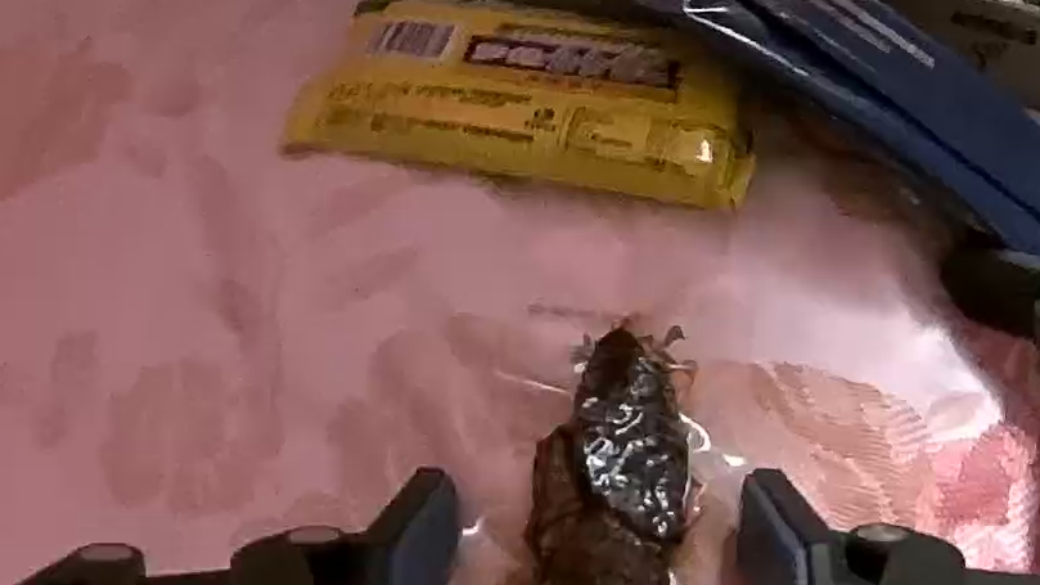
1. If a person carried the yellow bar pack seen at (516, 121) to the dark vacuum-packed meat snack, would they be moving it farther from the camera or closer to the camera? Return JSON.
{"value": "closer"}
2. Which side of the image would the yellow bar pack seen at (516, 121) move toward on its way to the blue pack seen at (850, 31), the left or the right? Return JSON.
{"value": "right"}
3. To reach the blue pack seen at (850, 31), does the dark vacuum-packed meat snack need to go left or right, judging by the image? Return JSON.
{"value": "right"}
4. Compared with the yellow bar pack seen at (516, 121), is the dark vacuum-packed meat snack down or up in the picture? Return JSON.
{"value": "down"}
